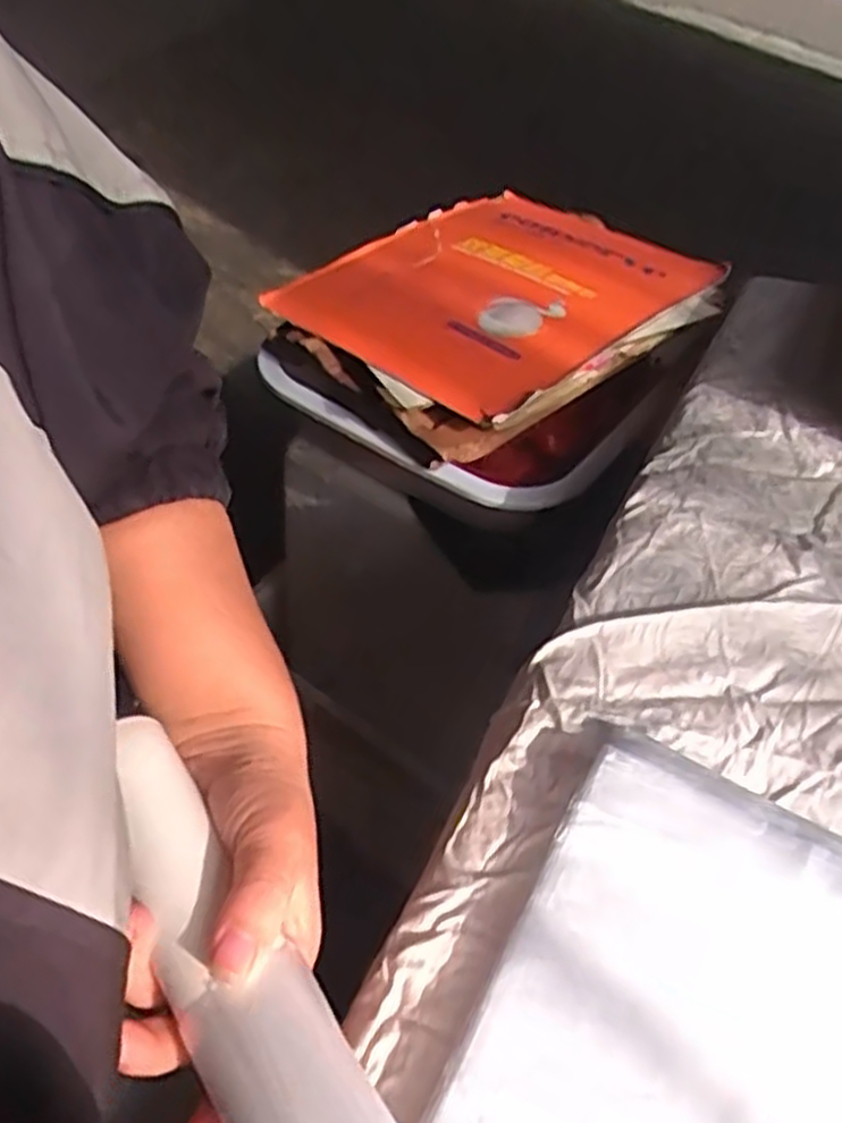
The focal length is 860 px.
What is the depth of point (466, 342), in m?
0.675
